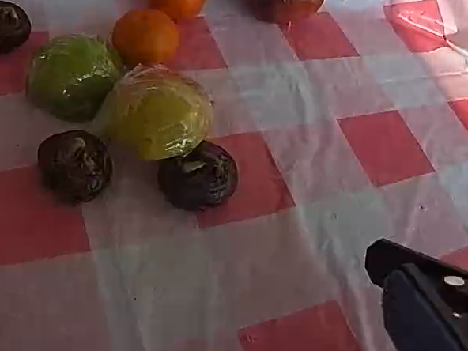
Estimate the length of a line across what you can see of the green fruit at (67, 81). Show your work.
Real size ~ 5.3 cm
Edge pixels: (46, 112), (98, 37)
Apparent size = sqrt((98 - 46)**2 + (112 - 37)**2) = 91 px
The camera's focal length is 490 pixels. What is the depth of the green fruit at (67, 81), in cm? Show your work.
Depth = focal length * real size / apparent size = 490 * 5.3 / 91 = 28.5 cm
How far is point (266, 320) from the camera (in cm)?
22.1
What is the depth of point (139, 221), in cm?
24.5
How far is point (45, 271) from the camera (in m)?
0.220
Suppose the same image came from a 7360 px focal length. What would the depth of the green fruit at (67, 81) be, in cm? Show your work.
Depth = focal length * real size / apparent size = 7360 * 5.3 / 91 = 428.7 cm
